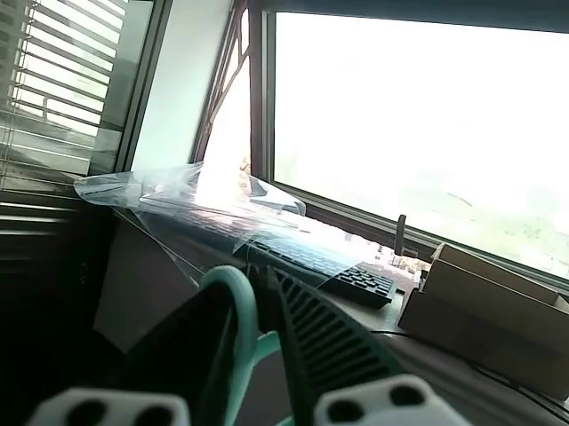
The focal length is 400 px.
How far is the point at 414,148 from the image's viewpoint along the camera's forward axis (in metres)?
0.904

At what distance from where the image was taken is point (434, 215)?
0.927m

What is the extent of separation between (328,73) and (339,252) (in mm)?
494

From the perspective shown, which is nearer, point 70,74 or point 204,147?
point 70,74

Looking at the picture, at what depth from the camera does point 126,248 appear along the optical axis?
2.380 ft

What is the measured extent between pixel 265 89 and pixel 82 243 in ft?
1.728

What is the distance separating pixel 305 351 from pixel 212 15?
0.862 metres

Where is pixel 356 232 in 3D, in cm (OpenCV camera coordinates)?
(14.4, 4.7, 93.8)

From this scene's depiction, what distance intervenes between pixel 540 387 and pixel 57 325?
77.1cm

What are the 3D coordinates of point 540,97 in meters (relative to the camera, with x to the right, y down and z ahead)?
(0.465, -0.220, 0.760)

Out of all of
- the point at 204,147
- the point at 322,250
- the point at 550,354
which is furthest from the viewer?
the point at 204,147

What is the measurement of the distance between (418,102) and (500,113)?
162mm

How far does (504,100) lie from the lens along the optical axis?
0.792 m

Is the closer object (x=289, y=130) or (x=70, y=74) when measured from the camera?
(x=70, y=74)

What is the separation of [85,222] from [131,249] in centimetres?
9.8

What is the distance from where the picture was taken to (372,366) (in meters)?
0.088

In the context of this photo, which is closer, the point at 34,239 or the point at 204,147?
the point at 34,239

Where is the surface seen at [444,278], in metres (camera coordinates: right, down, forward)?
(0.158, 0.070, 0.428)

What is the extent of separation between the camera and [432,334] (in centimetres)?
44.5

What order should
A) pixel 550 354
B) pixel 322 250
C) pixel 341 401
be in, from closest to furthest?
1. pixel 341 401
2. pixel 550 354
3. pixel 322 250

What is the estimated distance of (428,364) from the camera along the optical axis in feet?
1.405

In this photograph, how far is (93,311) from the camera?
79.0 centimetres

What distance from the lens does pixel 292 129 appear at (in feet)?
3.353
